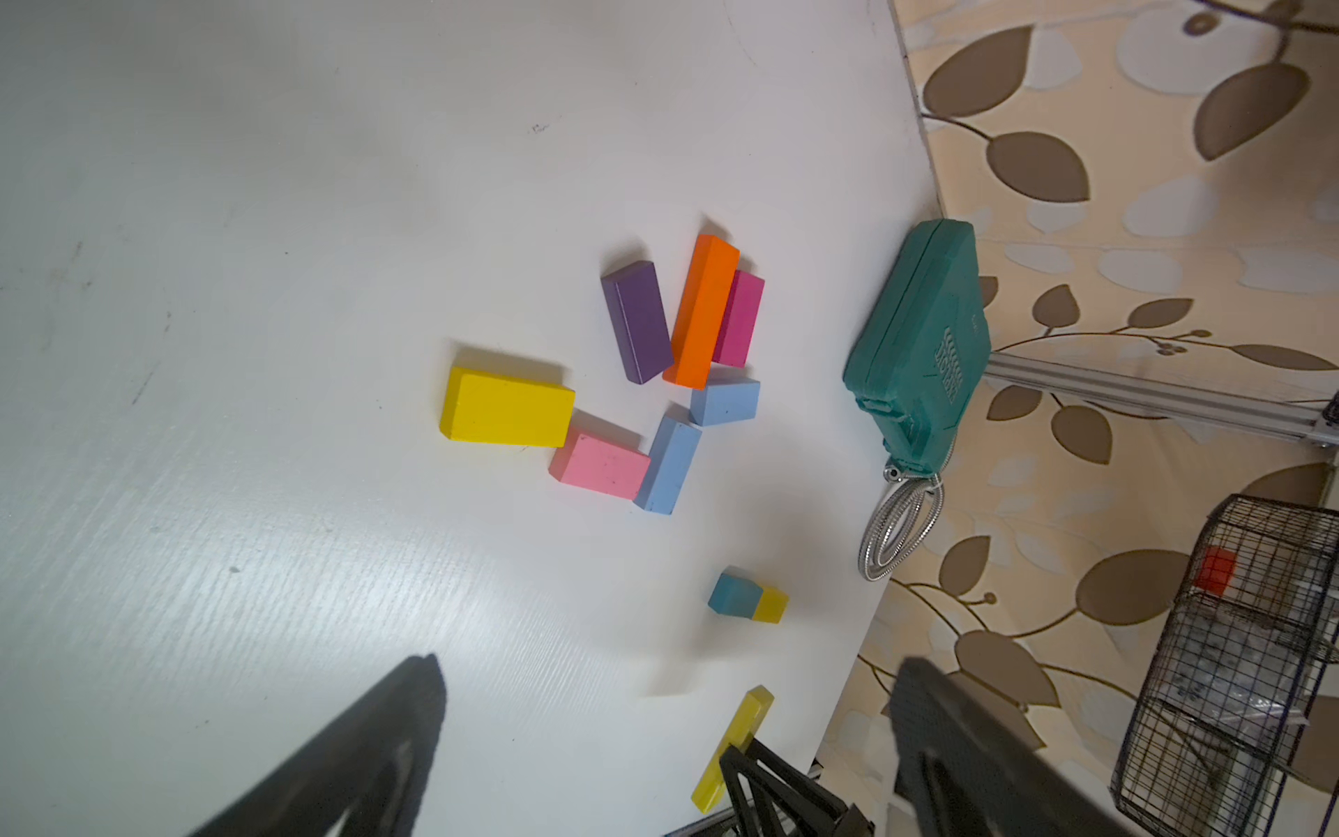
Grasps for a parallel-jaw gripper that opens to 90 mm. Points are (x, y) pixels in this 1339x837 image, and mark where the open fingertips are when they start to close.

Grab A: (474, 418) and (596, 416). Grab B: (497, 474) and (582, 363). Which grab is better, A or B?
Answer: B

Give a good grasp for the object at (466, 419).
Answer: [[496, 459], [519, 353]]

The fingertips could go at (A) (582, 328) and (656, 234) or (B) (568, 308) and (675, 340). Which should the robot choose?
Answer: A

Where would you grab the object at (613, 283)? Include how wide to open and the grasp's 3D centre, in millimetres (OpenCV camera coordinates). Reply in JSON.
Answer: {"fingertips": [[600, 340], [666, 305]], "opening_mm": 51, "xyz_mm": [-20, -52, 274]}

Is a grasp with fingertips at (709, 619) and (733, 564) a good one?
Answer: No

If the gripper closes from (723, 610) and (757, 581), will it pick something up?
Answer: No

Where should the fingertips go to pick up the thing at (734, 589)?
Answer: [[737, 622], [760, 572]]

